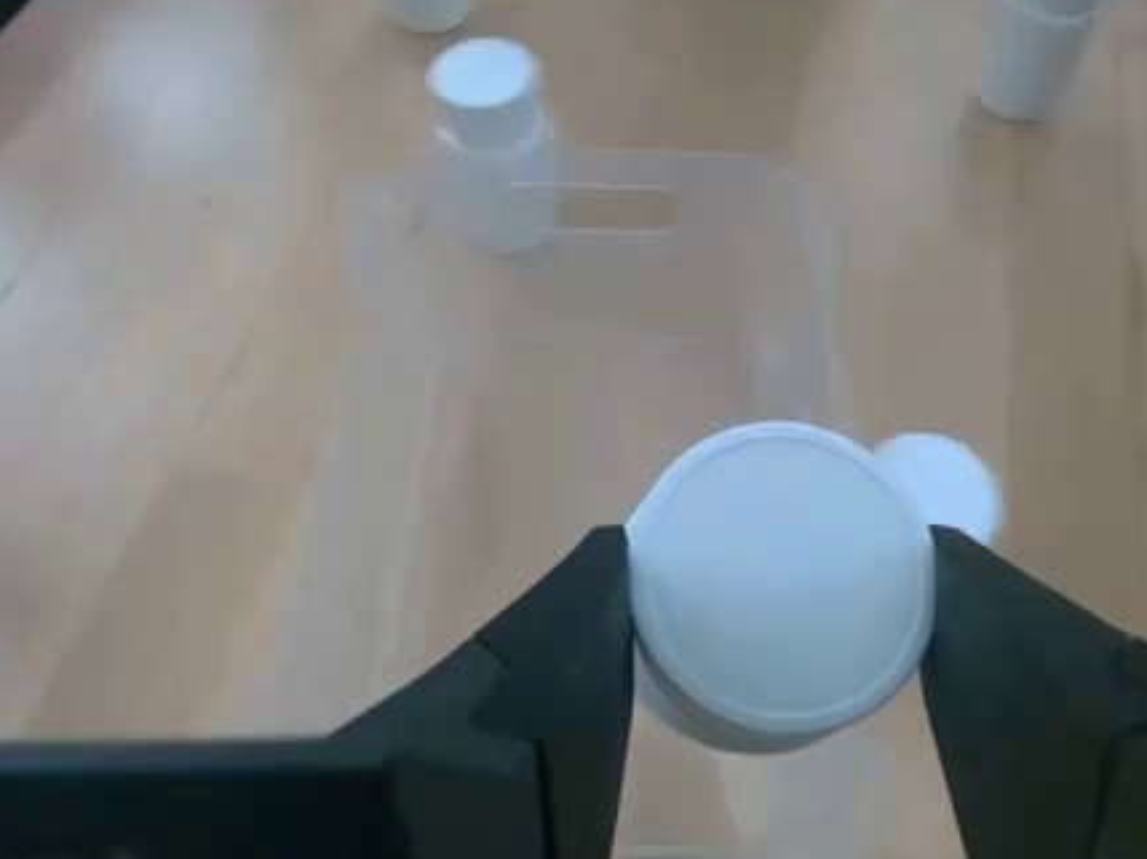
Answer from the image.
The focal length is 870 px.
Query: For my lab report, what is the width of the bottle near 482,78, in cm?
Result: The bottle near 482,78: about 3.9 cm.
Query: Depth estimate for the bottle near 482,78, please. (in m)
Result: 0.290 m or so.
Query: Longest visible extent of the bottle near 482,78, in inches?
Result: It's about 3.0 in long.
